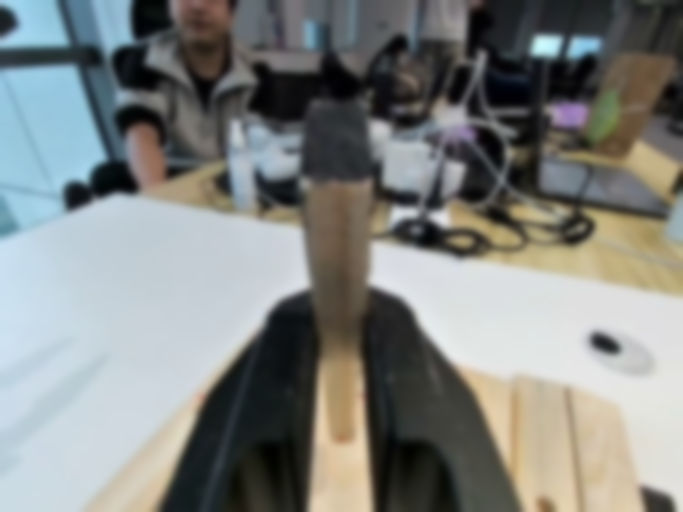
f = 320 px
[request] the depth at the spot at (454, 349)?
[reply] Close to 302 mm.
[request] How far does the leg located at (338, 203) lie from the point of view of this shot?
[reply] 57 mm or so.
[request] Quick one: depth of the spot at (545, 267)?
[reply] It's about 442 mm away.
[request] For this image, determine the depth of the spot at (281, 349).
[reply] 70 mm or so.
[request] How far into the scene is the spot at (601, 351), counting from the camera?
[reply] Maybe 305 mm.
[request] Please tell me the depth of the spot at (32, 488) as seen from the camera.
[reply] I'd say 191 mm.
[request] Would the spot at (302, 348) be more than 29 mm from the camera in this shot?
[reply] yes
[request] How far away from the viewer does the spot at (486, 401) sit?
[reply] The camera is 228 mm from the spot at (486, 401).
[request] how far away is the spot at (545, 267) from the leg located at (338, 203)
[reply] Roughly 475 mm.
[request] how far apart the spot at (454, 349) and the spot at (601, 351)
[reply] 139 mm or so.
